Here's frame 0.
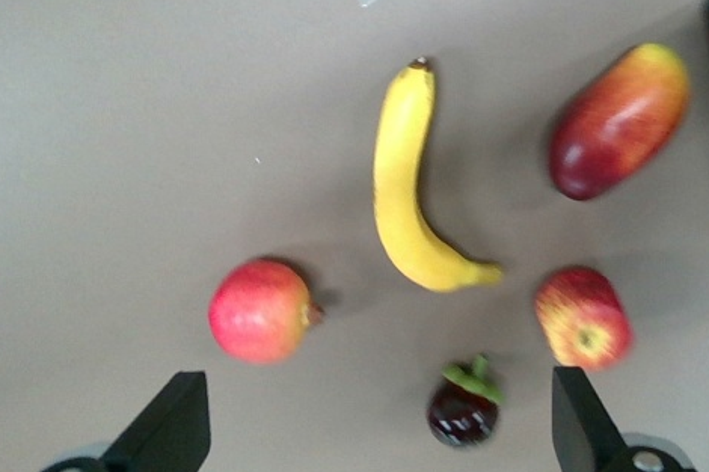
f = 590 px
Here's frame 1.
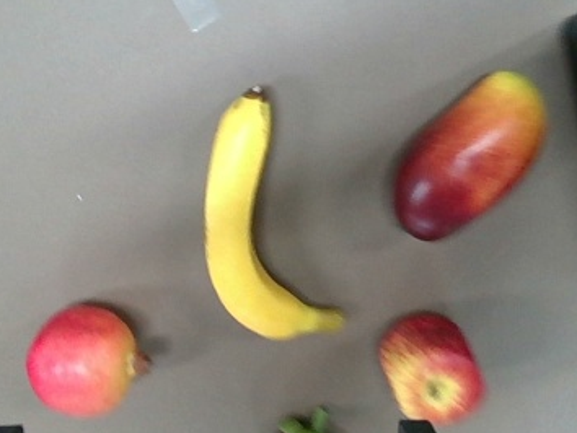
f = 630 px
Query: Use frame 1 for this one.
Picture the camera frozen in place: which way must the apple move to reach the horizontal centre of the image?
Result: left
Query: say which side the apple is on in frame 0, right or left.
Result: right
